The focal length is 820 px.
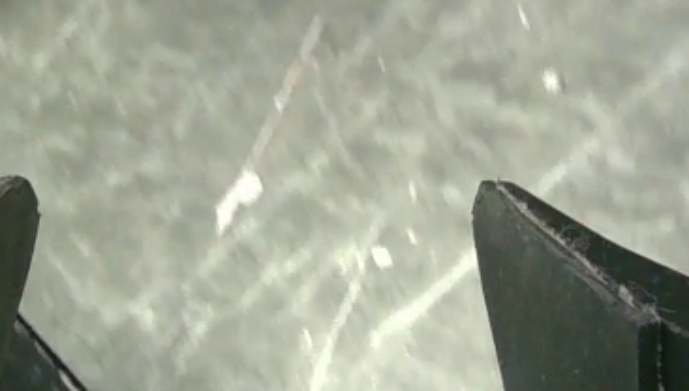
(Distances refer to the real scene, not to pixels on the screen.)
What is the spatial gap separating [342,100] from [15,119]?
0.245 meters

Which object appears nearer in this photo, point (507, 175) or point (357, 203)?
point (507, 175)

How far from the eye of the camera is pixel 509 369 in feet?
0.438

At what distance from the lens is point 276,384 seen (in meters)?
0.349

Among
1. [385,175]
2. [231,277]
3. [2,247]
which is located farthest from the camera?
[231,277]

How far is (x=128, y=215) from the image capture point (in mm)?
420

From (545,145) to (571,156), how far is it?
1.1cm

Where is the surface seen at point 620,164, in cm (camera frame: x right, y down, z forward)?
(9.5, -1.1, 28.9)

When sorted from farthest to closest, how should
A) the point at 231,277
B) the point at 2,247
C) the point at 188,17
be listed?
the point at 188,17 > the point at 231,277 > the point at 2,247

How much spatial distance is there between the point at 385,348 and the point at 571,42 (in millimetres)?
136

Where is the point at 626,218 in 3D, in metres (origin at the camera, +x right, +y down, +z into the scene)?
(0.095, 0.007, 0.285)

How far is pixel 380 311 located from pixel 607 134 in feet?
0.359

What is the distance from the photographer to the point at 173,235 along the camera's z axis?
399 mm

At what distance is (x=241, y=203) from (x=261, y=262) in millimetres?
31

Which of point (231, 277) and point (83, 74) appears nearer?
point (231, 277)

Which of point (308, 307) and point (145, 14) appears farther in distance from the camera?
point (145, 14)

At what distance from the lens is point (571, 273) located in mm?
103

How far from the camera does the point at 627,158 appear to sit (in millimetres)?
287

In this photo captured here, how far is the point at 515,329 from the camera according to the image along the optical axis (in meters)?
0.129

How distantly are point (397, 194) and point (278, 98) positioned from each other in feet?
0.267

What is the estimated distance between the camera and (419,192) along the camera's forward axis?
32.9cm

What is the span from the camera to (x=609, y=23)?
0.984 ft

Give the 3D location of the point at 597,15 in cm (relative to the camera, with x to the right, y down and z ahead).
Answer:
(9.4, -6.7, 30.3)
